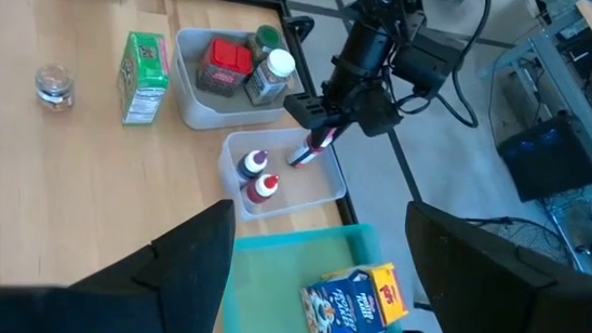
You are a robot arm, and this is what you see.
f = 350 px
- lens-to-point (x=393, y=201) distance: 191 centimetres
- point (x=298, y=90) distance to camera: 59 centimetres
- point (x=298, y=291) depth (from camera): 54 centimetres
